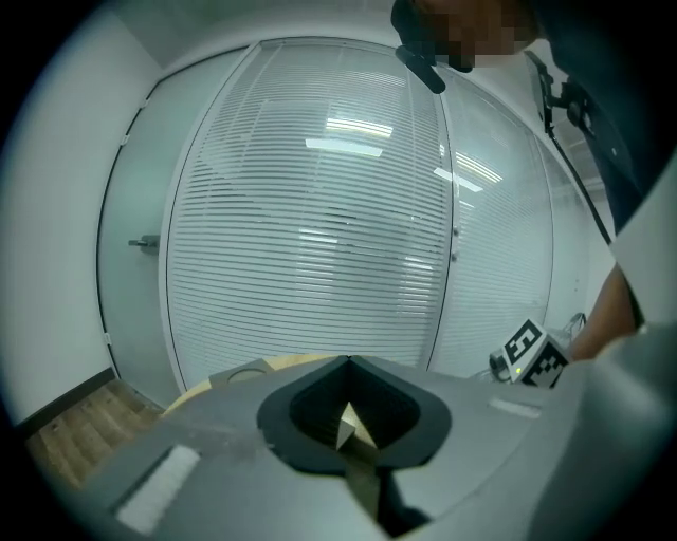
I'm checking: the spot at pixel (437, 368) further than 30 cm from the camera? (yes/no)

yes

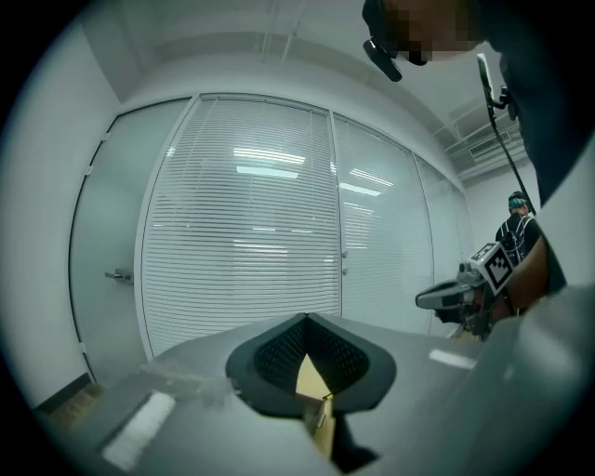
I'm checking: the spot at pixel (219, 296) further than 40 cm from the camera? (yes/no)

yes

